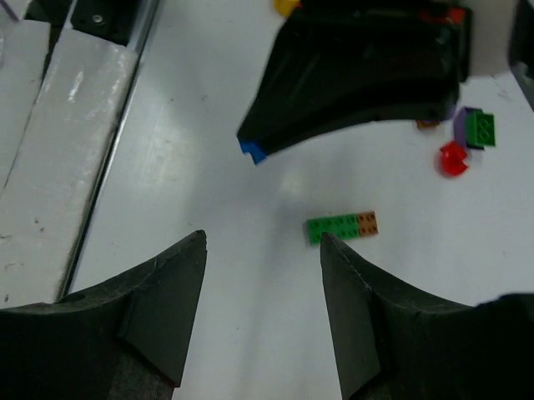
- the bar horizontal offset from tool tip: right by 92 mm
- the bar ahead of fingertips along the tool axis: 160 mm
